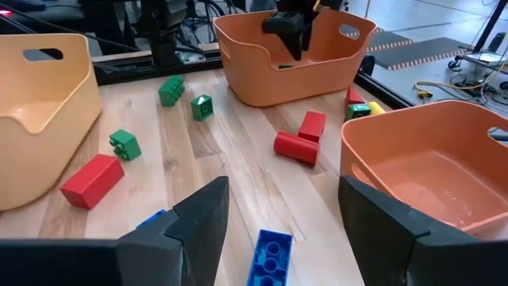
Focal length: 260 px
[request] Exercise: find the lateral displacement from the fingertips to the red cylinder at (x=296, y=148). In mm, please.
[reply] right: 42 millimeters
[request] Along the gripper's pointing direction, how far is the fingertip plane from the red brick at (x=94, y=180) in mm?
[reply] 162 millimeters
[request] Does the red brick at (x=94, y=180) sit on the left-hand side of the gripper in this picture? True or false?
[reply] true
[request] For a student exercise: find the displacement, in the gripper frame, from the fingertips to the blue brick at (x=268, y=260). In mm, please.
[reply] left: 1 millimeter, down: 121 millimeters, forward: 83 millimeters
[request] How far is it, along the gripper's heading, from the fingertips to the red cylinder at (x=296, y=148) in mm?
[reply] 230 millimeters
